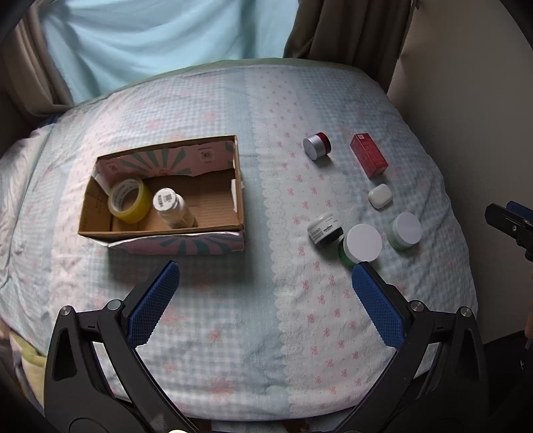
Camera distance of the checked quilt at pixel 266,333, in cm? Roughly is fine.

The checked quilt at pixel 266,333 sits about 27 cm away.

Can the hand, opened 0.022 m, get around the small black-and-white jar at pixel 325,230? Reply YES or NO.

NO

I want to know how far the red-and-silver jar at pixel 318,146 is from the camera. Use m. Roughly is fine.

Its depth is about 0.39 m.

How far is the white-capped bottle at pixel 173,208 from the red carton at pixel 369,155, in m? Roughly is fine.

Around 0.39 m.

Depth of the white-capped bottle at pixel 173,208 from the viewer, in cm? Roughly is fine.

27 cm.

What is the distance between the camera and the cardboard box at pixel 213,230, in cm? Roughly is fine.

It's about 26 cm away.

